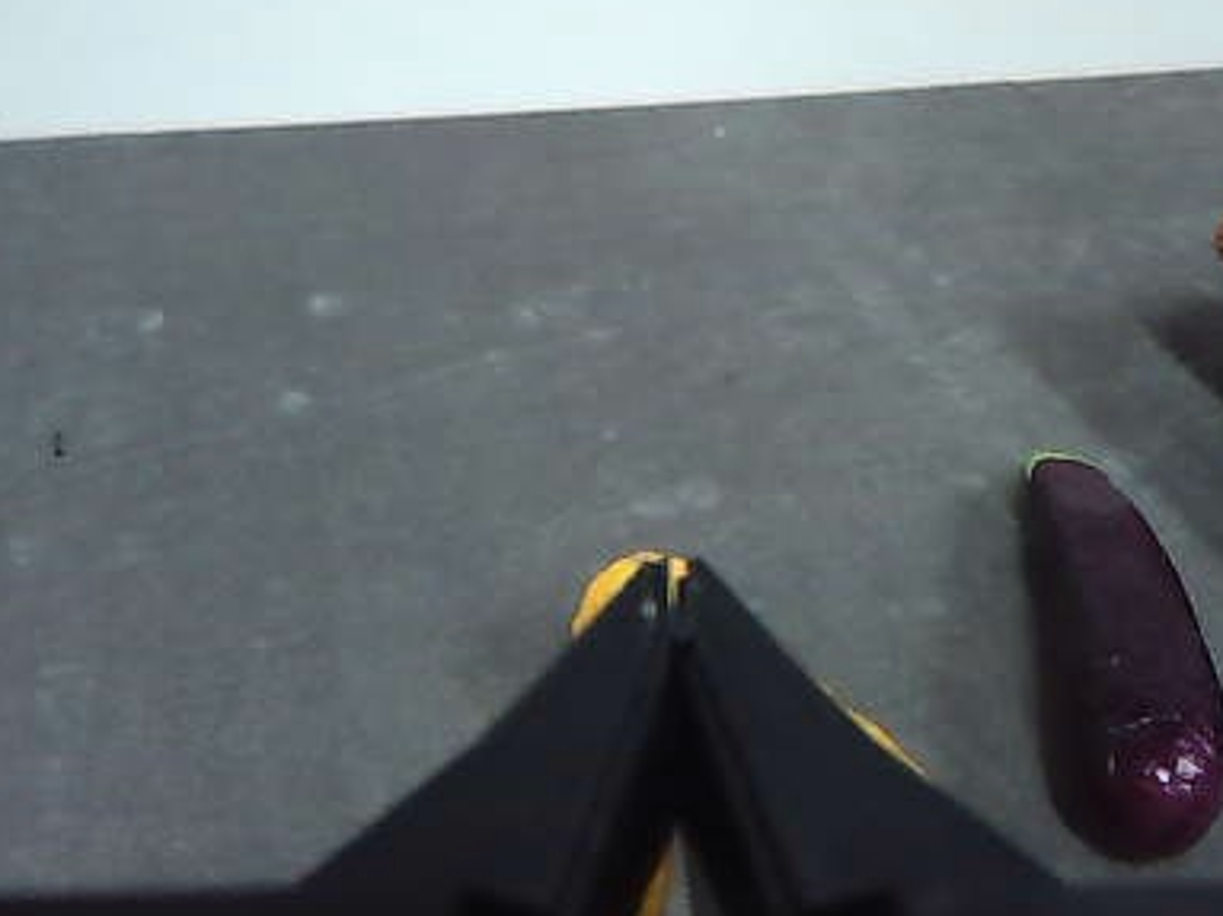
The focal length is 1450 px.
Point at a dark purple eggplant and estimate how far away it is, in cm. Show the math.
Pixel: (1128, 659)
Edge pixels: (1049, 667), (1199, 633)
Size in pixels = sqrt((1199 - 1049)^2 + (667 - 633)^2) = 154 px
Real size ≈ 4.0 cm
Distance = focal length * real size / size in pixels = 1450 * 4.0 / 154 = 37.7 cm
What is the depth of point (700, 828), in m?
0.11
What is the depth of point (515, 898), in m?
0.08
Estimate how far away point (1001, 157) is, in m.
0.76
